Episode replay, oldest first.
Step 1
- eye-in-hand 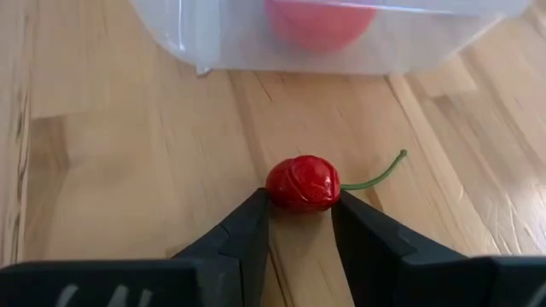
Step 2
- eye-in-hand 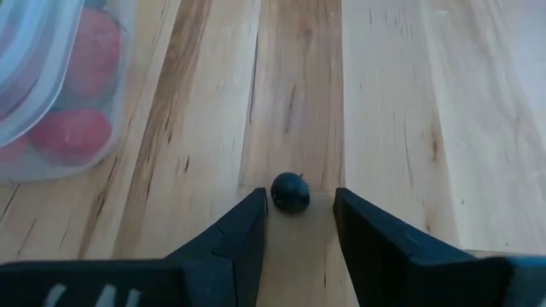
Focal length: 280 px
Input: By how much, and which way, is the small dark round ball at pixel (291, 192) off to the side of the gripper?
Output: left by 0.5 cm
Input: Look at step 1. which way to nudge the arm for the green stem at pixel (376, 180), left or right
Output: right
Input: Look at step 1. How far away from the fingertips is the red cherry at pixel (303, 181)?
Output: ~1.9 cm
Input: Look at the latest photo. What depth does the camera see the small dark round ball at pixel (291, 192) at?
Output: ~10.7 cm
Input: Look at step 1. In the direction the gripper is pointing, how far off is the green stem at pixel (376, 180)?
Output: ~1.4 cm
